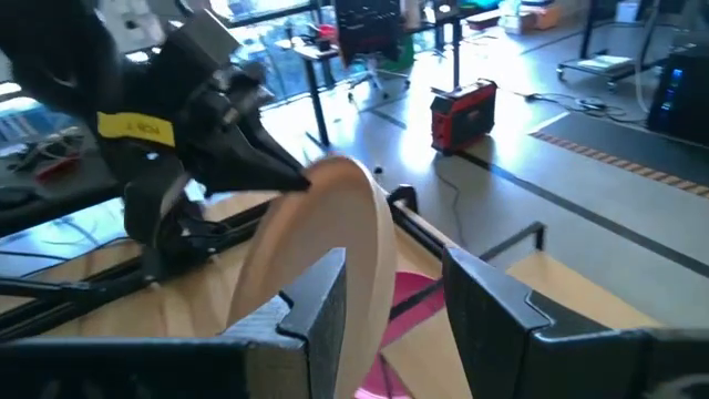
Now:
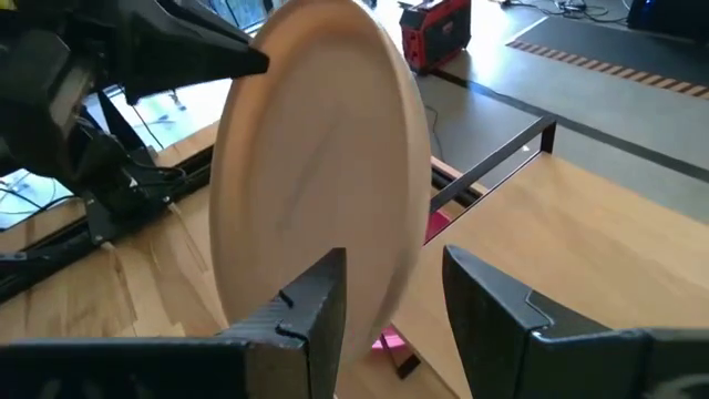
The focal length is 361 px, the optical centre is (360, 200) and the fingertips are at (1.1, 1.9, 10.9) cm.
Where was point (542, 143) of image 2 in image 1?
[535, 241]
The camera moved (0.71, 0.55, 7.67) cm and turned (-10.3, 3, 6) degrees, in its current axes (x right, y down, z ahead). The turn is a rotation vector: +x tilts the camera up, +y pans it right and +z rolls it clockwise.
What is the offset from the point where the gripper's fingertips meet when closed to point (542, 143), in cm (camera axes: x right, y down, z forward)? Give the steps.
In image 1: (535, 241)
Lens distortion: small
Without the rotation = (535, 241) rotated by (10.3, -3, -6) degrees = (512, 159)
Disparity in x = 512 − 542 = -30 px
Pixels from centre = 512 − 360 = 152 px
Depth = (focal length × move right − pixels from centre × move ahead) / disparity = (361 × 0.71 − 152 × 7.67) / (-30) = (256.31 − 1165.84) / (-30) = -909.53 / (-30) = 30.3 cm
Right of the camera = (x − centre x) × depth / focal length = (542 − 360) × 30.3 / 361 = 15.3 cm
Down from the camera = (y − centre y) × depth / focal length = (143 − 200) × 30.3 / 361 = -4.8 cm
From the fingertips = (right, down, depth) − fingertips = (15.3, -4.8, 30.3) − (1.1, 1.9, 10.9) = (14.2, -6.7, 19.4) cm
Would the fingertips close on that exact spot? no
